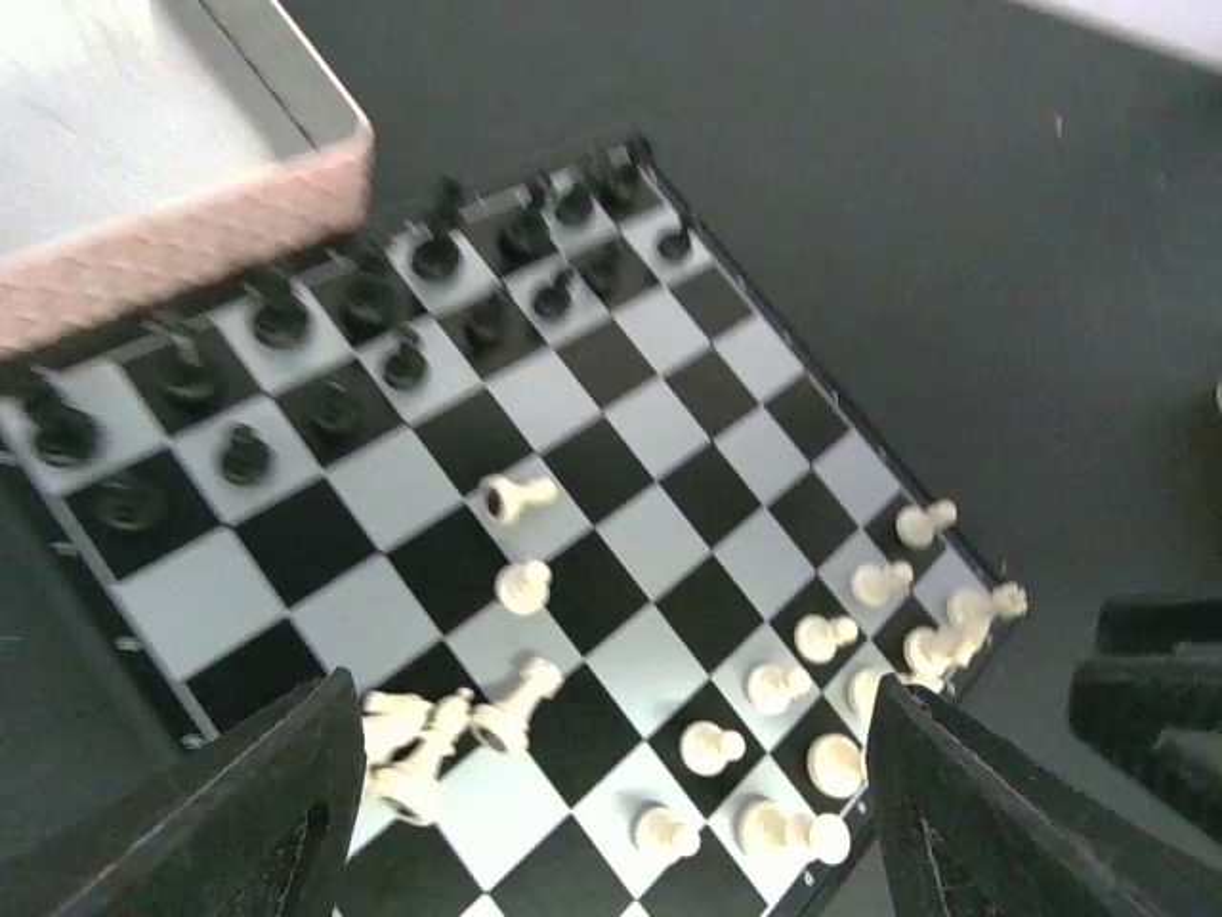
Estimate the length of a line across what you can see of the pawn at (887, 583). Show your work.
Real size ≈ 2.3 cm
Opposite edges: (850, 587), (911, 582)
Apparent size = √((911 - 850)² + (587 - 582)²) = 61 px
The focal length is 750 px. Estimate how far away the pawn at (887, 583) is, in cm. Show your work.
Depth = focal length × real size / apparent size = 750 × 2.3 / 61 = 28.3 cm
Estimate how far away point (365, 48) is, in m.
0.33
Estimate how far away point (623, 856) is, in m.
0.22
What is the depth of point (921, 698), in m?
0.08
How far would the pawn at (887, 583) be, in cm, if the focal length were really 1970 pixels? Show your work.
Depth = focal length × real size / apparent size = 1970 × 2.3 / 61 = 74.3 cm
